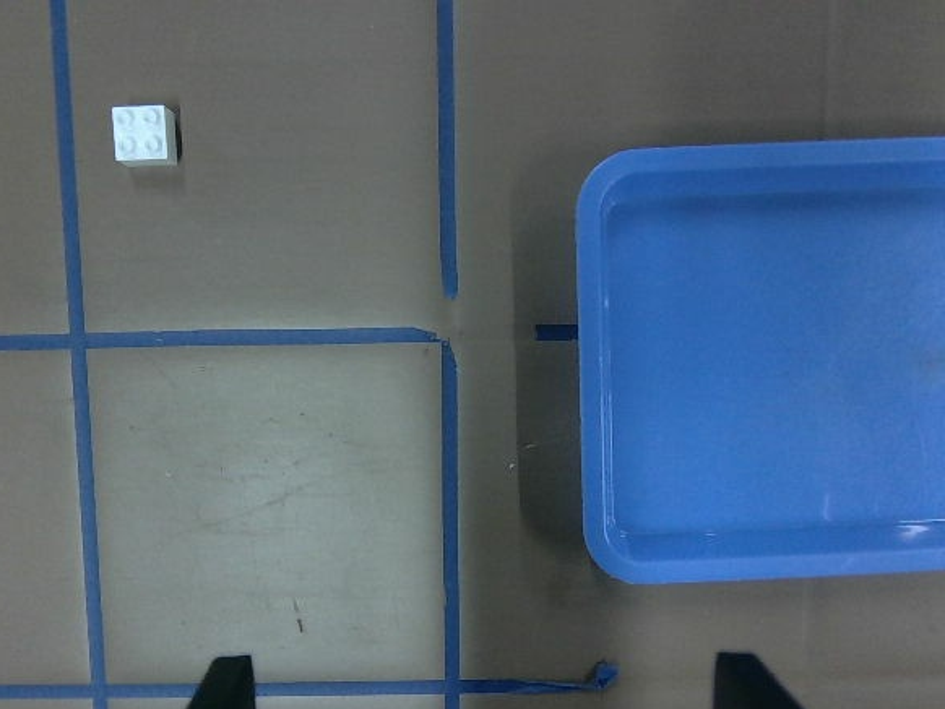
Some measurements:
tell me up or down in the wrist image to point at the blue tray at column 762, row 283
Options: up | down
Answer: up
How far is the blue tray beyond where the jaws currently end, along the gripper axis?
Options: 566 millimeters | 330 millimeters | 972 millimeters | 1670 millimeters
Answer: 330 millimeters
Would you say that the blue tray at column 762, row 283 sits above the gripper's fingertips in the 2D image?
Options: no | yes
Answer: yes
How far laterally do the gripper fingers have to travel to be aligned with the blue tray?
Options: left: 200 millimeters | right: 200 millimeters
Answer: right: 200 millimeters
